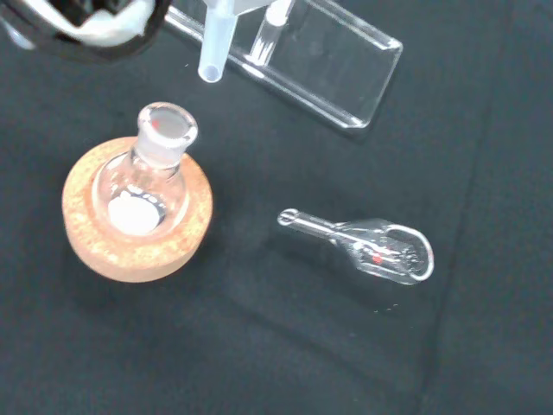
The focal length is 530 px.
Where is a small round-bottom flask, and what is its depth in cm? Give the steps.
Position in the image: (139, 188)
Opposite edges: (103, 165), (181, 175)
Span in pixels = sqrt((181 - 103)**2 + (175 - 165)**2) = 79 px
Physical span ~ 4.2 cm
Depth = focal length * physical span / span in pixels = 530 * 4.2 / 79 = 28.2 cm
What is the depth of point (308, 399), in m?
0.307
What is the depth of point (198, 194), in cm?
30.2
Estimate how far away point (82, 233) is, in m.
0.274
